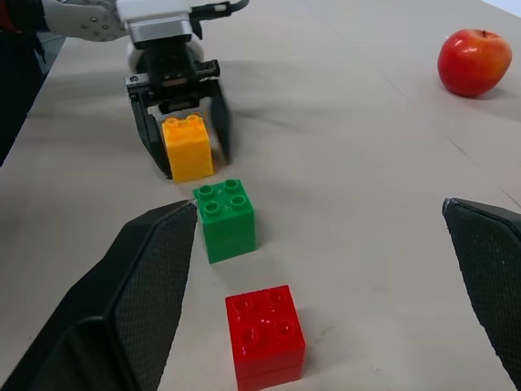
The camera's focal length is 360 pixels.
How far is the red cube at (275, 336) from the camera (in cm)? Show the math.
Real size ≈ 3.3 cm
Opposite edges: (231, 345), (302, 332)
Apparent size = √((302 - 231)² + (345 - 332)²) = 72 px
Depth = focal length × real size / apparent size = 360 × 3.3 / 72 = 16.5 cm
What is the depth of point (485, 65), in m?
0.403
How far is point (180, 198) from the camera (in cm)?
27.6
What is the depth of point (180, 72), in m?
0.293
